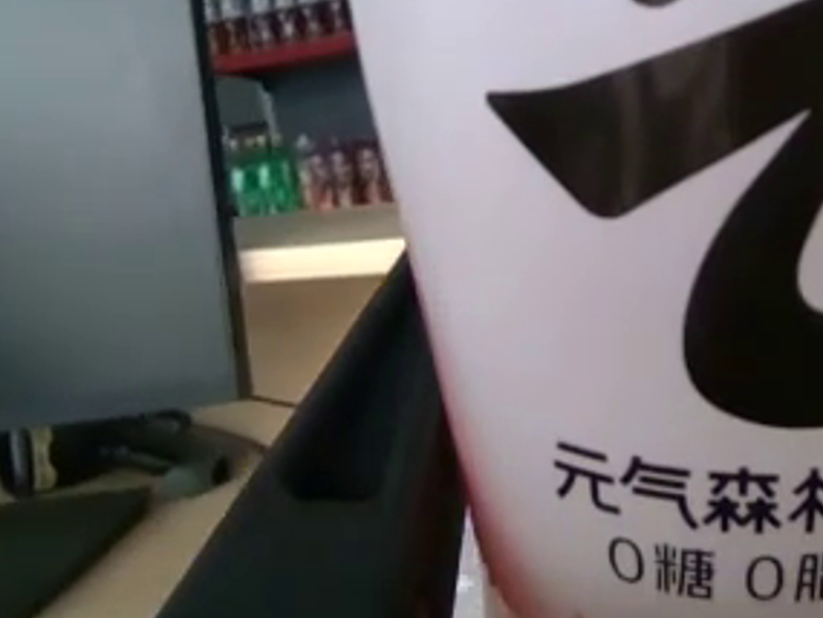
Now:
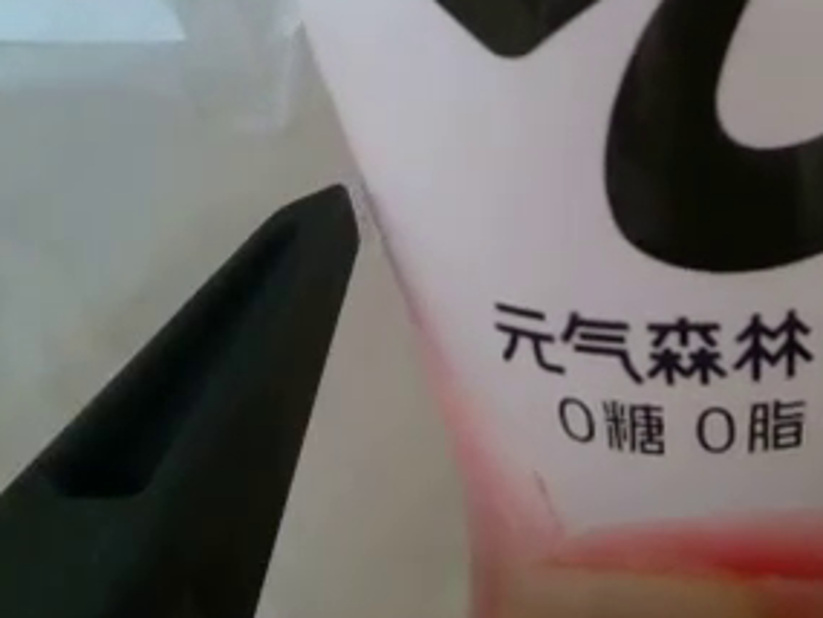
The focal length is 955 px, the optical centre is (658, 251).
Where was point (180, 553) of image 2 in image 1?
on the gripper
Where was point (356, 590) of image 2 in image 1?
out of view
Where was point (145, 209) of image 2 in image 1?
out of view
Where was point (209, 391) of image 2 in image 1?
on the gripper
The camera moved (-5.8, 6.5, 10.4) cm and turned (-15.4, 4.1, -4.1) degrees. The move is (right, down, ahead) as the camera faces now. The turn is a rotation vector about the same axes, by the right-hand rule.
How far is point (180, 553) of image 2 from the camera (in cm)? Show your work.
Same point in image 1: it moves with the camera, so can't triangulate
Depth ≈ 7.4 cm
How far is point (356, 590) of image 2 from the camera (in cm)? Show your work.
Same point in image 1: out of view, so can't triangulate
Depth ≈ 16.1 cm
